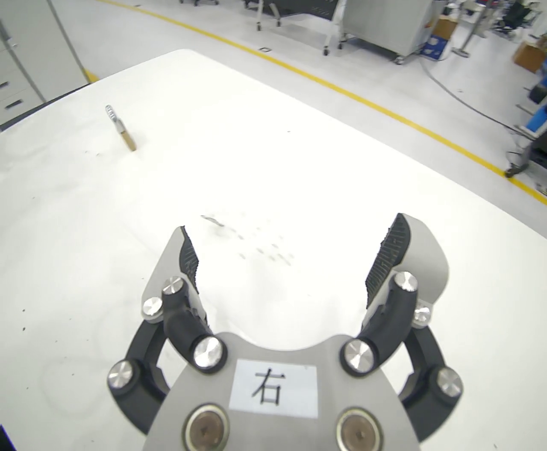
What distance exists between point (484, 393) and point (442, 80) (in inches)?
120.67

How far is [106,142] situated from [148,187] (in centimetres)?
14.3

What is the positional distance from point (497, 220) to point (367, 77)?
233.4 cm

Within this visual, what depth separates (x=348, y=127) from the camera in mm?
377

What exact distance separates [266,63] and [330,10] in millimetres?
1002

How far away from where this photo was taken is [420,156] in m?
1.416

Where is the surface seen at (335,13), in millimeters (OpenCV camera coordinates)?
(643, -2216, 2076)

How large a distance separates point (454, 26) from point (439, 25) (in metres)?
0.168

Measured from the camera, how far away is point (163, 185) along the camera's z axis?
28.7 centimetres

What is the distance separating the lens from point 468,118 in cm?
175.1

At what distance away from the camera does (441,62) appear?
2439 millimetres

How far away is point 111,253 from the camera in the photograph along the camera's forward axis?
23.6cm

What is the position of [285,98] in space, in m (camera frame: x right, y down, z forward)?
(0.020, -0.246, 0.418)

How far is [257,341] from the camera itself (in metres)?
0.198

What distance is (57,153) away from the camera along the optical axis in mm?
315

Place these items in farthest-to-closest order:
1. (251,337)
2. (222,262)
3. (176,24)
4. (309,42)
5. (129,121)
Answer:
(176,24) → (309,42) → (129,121) → (222,262) → (251,337)

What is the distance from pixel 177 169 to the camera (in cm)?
30.3

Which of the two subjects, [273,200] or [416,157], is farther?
[416,157]

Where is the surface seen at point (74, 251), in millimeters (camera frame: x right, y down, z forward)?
(-249, 44, 234)

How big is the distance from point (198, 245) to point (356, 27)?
3.379 metres

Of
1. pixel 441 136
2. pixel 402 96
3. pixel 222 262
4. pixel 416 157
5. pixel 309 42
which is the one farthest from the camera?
pixel 309 42

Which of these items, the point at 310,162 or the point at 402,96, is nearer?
the point at 310,162

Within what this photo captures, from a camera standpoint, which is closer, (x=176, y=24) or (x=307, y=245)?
(x=307, y=245)
